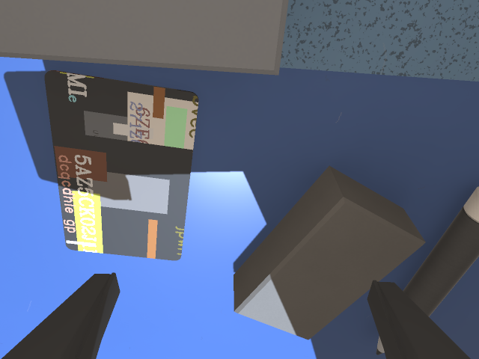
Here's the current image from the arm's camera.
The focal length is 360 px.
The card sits 14.4 centimetres from the camera.
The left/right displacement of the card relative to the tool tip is 5.0 centimetres to the left.
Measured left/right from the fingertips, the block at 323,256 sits 3.2 centimetres to the right.
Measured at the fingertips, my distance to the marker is 9.8 centimetres.
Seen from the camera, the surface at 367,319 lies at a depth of 20.5 centimetres.
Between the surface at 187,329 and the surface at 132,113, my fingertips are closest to the surface at 132,113.
